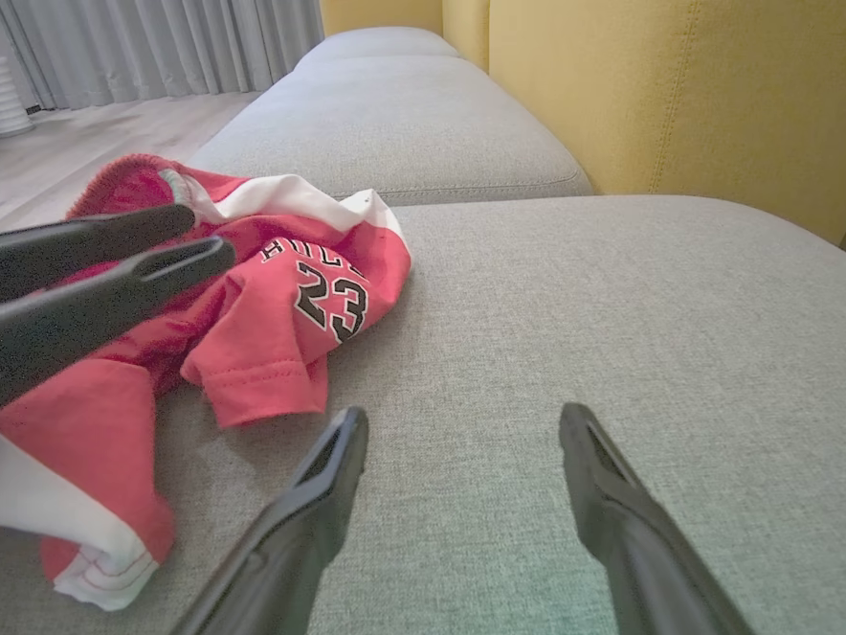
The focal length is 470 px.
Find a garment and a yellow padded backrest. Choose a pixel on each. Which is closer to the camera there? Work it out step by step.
Garment: pixel (49, 475), depth: about 12.9 cm
Yellow padded backrest: pixel (725, 99), depth: about 47.6 cm
Comparison: 12.9 < 47.6
Closer to the camera: garment
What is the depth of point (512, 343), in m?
0.228
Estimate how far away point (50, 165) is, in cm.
192.6
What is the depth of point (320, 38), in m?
2.965
